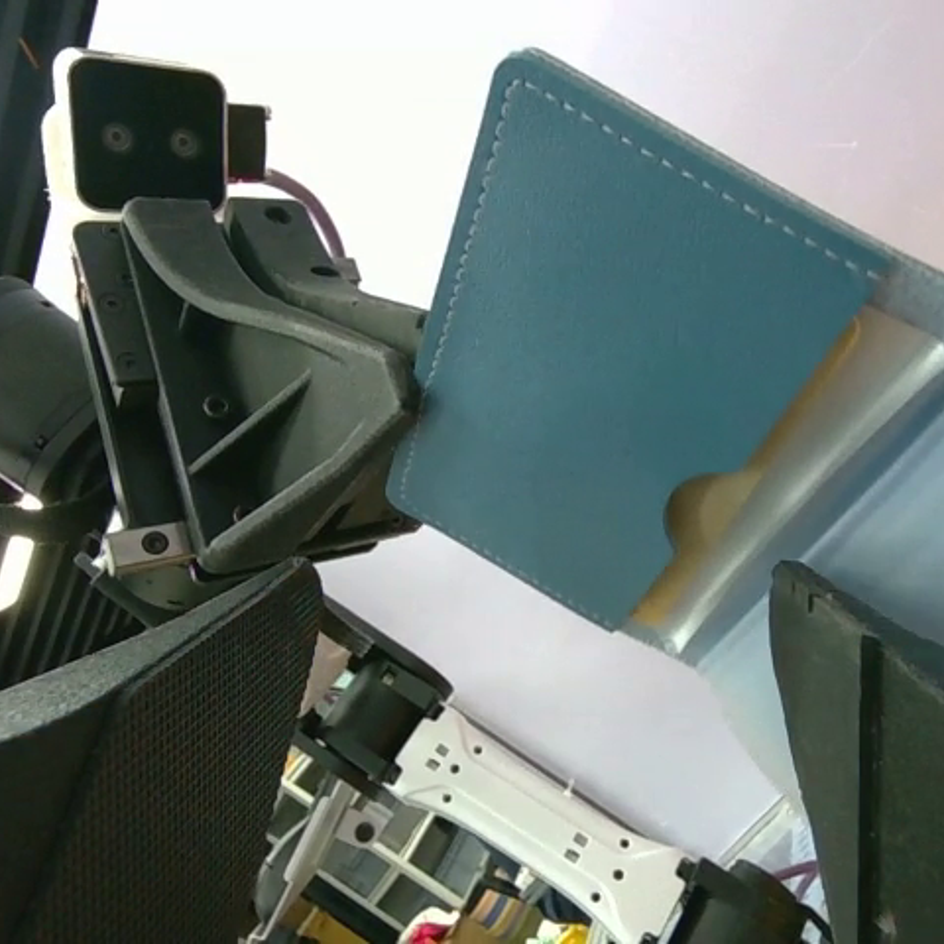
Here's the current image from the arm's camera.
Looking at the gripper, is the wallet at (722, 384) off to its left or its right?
right
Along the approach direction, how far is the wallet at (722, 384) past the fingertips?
1.4 centimetres
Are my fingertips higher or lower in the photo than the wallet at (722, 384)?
lower
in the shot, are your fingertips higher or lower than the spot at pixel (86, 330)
lower
